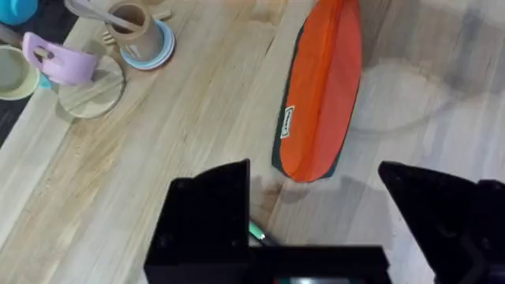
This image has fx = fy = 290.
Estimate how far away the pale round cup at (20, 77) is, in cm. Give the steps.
True size ≈ 5.1 cm
Endpoints: (20, 50), (20, 99)
Size in the image = 99 − 50 = 49 px
Depth = focal length × true size / size in the image = 290 × 5.1 / 49 = 30.2 cm
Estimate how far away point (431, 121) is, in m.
0.354
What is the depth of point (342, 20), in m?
0.320
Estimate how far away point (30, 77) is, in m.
0.315
